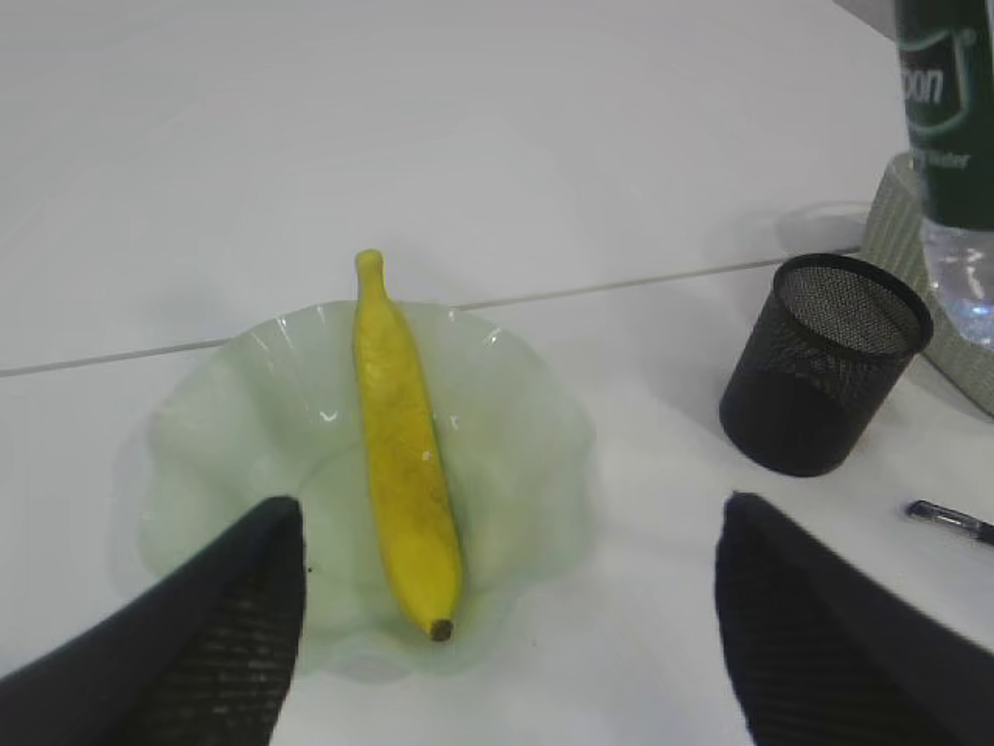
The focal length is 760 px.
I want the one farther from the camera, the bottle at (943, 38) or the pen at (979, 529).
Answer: Probably the pen.
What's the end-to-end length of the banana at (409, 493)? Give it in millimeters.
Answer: Roughly 196 mm at its longest.
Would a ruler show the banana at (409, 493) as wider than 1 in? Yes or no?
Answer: yes
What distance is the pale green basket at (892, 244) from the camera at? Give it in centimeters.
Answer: Somewhere near 54 cm.
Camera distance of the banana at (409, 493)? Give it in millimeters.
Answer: I'd say 373 mm.
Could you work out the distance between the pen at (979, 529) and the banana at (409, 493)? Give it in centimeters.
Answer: Looks like 32 cm.
